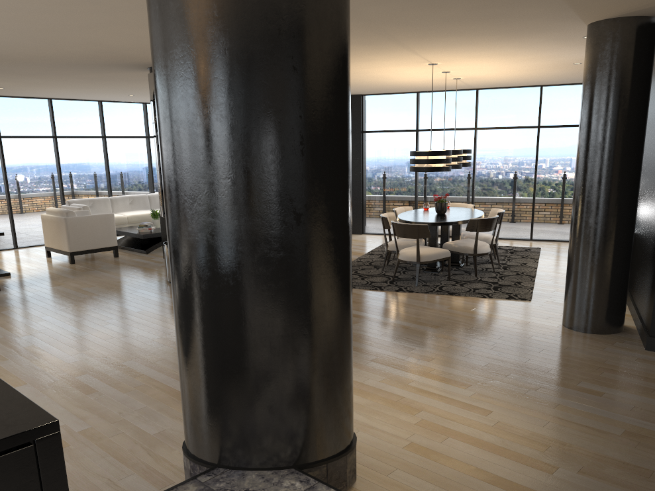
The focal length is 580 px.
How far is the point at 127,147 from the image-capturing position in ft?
41.2

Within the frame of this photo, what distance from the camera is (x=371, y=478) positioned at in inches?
120

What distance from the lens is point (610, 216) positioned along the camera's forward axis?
5219 millimetres

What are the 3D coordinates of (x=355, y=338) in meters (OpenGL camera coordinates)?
(0.27, -0.87, -5.42)

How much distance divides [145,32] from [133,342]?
9.08 ft

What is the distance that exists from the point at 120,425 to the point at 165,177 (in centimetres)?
191

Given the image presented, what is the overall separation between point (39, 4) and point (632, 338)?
5.50 meters

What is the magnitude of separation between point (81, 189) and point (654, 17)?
33.9 ft

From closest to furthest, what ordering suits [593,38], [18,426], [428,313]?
[18,426] → [593,38] → [428,313]

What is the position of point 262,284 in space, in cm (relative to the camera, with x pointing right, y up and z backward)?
(-29, -17, -261)

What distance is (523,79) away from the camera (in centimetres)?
948

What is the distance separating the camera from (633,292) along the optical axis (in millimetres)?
6157

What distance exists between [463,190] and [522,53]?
459 centimetres

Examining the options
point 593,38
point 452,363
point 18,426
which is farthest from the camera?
point 593,38

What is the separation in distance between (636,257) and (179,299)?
5268mm

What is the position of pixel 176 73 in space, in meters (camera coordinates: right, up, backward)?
(-0.63, 0.72, -2.53)

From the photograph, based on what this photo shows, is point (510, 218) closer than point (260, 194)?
No

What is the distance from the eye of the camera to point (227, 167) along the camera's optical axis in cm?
253

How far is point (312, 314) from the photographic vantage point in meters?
2.69

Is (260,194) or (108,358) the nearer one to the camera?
(260,194)

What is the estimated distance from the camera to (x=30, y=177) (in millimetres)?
11220

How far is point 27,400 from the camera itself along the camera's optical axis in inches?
62.5

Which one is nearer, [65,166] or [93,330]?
[93,330]
